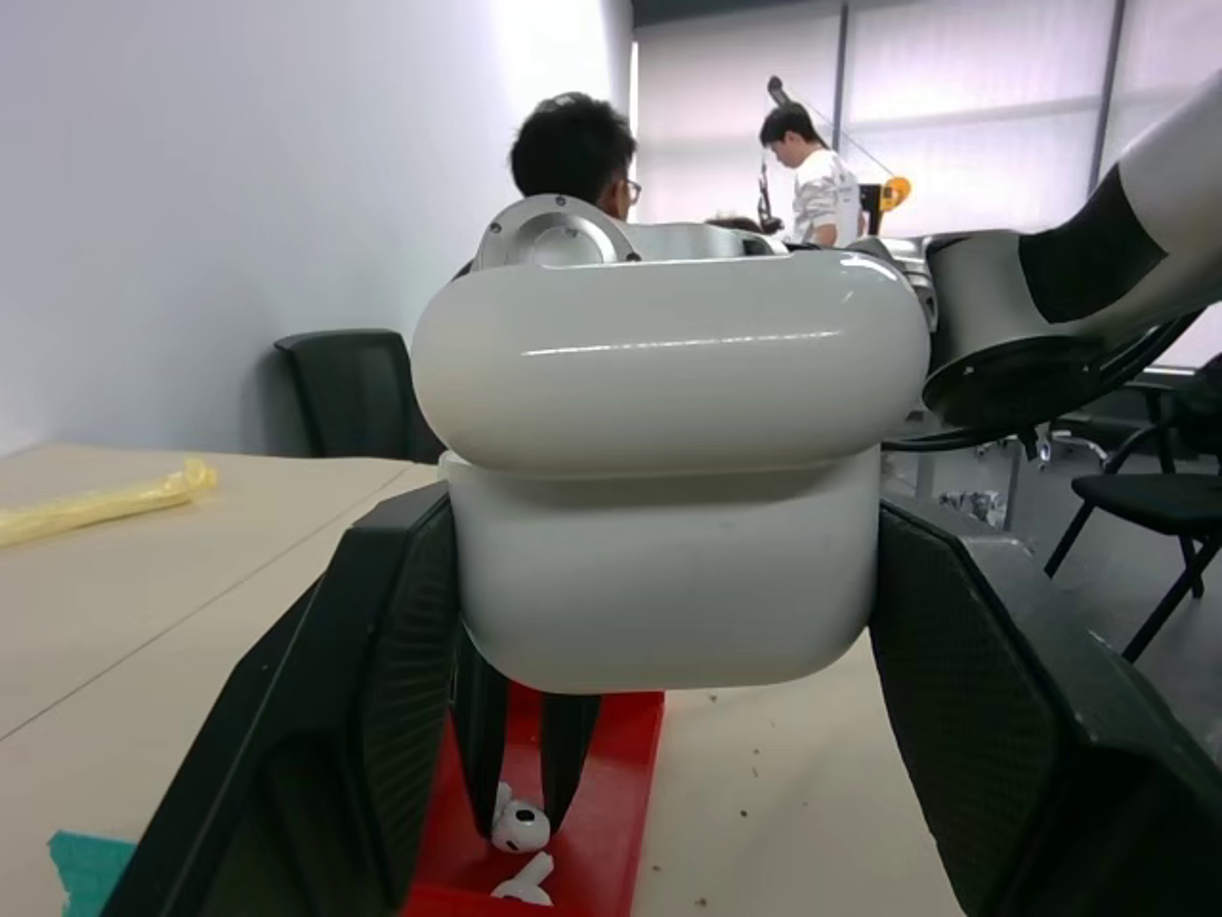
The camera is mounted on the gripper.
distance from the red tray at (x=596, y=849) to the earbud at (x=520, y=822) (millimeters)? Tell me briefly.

Looks like 28 millimeters.

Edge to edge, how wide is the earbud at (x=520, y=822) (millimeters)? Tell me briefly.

It's about 17 millimeters across.

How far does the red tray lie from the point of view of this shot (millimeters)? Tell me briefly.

That's 243 millimeters.

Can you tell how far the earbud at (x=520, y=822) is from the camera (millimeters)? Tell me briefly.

Roughly 235 millimeters.

